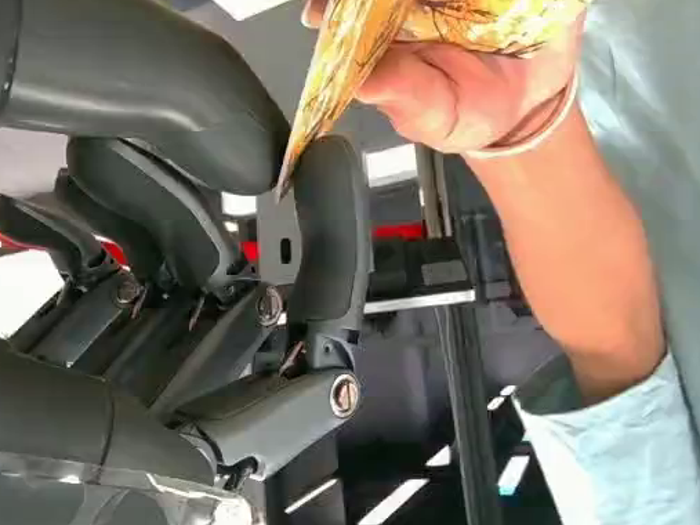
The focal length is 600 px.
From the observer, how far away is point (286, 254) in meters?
1.075

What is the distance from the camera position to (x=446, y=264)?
110.8 cm

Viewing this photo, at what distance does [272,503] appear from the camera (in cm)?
395.8

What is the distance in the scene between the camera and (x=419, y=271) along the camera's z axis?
3.574 feet

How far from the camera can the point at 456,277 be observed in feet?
3.431

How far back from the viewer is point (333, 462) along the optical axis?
484.1 centimetres

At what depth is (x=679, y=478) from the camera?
43.5 cm
